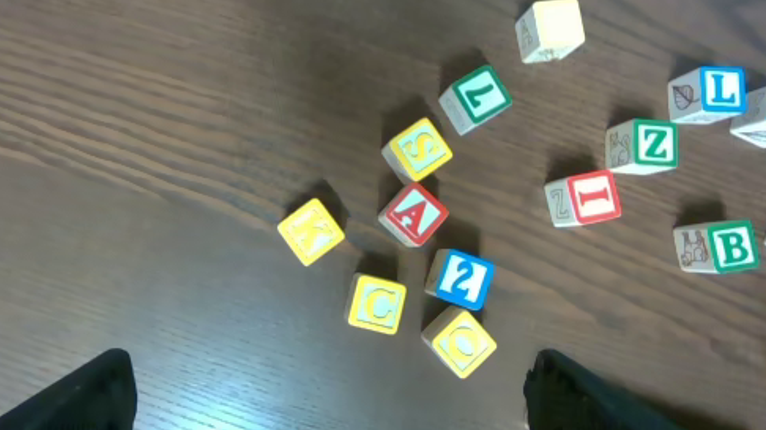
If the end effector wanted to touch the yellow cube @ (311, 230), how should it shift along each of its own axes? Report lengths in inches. Left 0.3in / down 3.1in / forward 7.7in
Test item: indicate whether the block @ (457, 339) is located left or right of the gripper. Right
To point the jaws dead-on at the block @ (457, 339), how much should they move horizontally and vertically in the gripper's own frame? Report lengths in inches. Right 3.1in / down 5.4in
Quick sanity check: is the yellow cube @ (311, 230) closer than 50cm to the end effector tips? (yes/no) Yes
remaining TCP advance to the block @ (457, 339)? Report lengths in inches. 6.5in
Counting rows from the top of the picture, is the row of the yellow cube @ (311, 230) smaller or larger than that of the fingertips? Smaller
